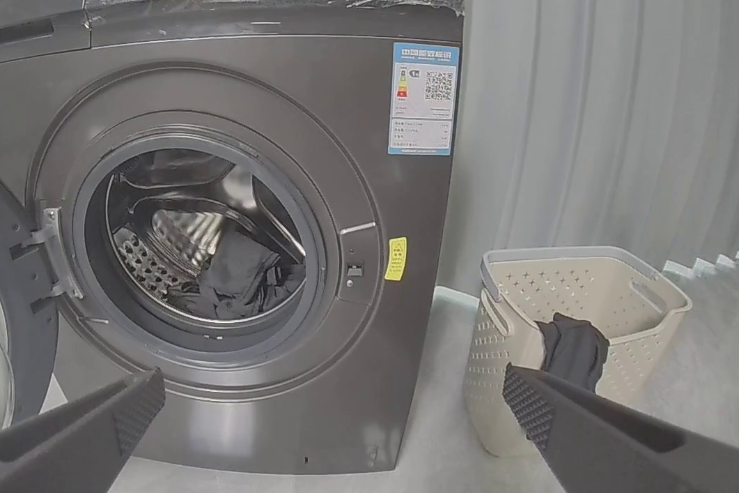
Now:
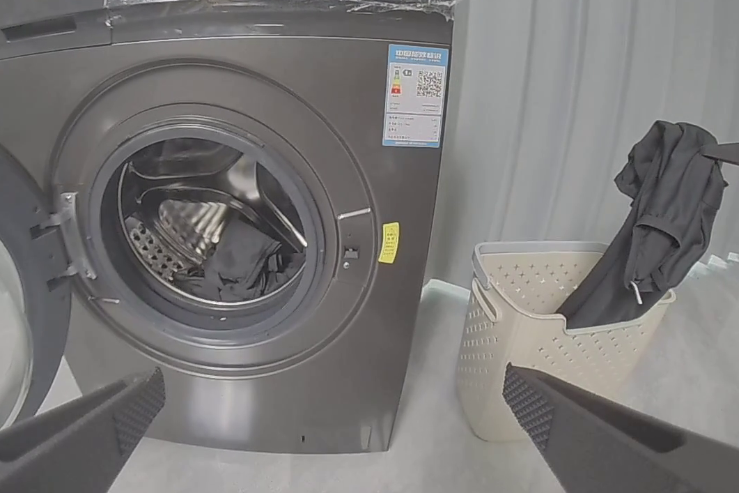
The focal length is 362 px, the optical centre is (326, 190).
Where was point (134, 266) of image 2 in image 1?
[123, 283]
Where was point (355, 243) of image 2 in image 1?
[359, 259]
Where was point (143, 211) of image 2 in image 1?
[135, 222]
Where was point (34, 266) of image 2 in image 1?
[16, 288]
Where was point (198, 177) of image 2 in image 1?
[192, 186]
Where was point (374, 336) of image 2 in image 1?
[380, 356]
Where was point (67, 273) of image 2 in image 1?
[53, 293]
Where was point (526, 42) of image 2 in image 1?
[532, 41]
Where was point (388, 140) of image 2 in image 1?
[394, 148]
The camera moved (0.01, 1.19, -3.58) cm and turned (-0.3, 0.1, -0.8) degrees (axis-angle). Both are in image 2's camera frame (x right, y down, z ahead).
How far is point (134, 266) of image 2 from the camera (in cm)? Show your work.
Same point in image 1: (123, 283)
Lens distortion: too large to triangulate
Estimated depth: about 52.4 cm
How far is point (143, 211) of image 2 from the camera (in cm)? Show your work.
Same point in image 1: (135, 222)
Lens distortion: too large to triangulate
Estimated depth: about 73.5 cm
